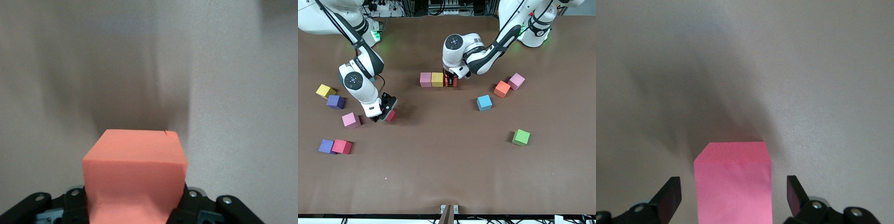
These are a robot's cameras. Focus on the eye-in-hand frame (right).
1. Please find the distance between the red block located at x=733, y=182 and the gripper's fingertips. In m, please. Reply in plain English.
From the end effector fingertips to the red block located at x=733, y=182 it is 0.030m.
